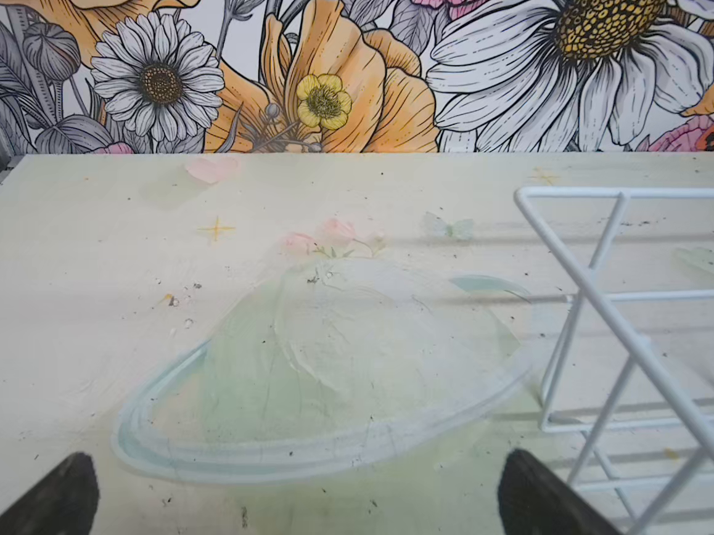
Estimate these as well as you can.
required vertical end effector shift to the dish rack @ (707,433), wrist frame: 7 mm up.
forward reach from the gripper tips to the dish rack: 5 mm.
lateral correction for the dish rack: 96 mm right.
